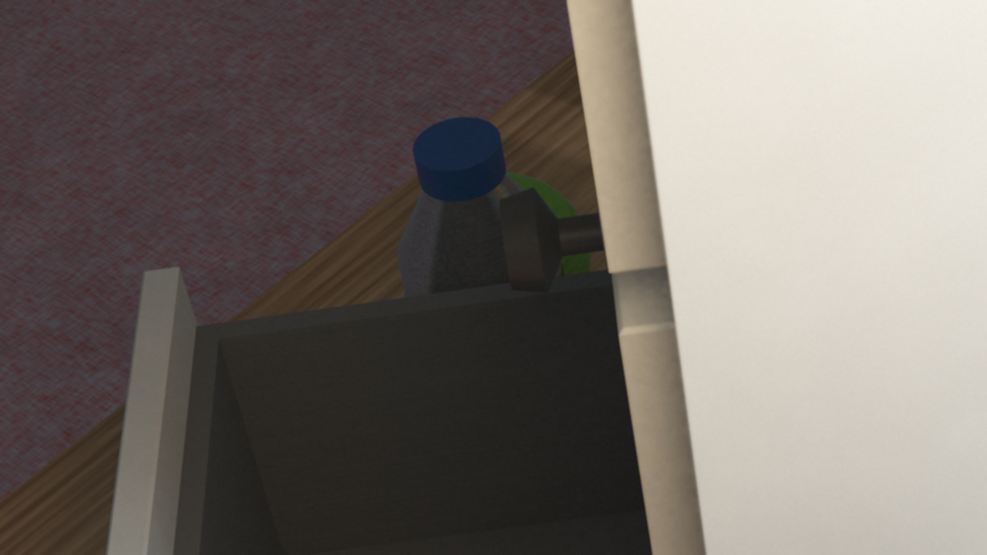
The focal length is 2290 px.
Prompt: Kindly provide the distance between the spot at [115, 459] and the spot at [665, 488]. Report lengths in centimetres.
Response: 44.1 centimeters

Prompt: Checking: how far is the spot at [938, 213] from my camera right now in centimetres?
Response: 42.3 centimeters

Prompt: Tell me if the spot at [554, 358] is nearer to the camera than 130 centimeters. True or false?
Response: true

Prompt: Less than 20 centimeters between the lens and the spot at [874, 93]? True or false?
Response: false

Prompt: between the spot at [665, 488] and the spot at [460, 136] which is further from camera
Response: the spot at [460, 136]

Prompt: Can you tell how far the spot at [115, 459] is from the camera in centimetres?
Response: 89.0 centimeters

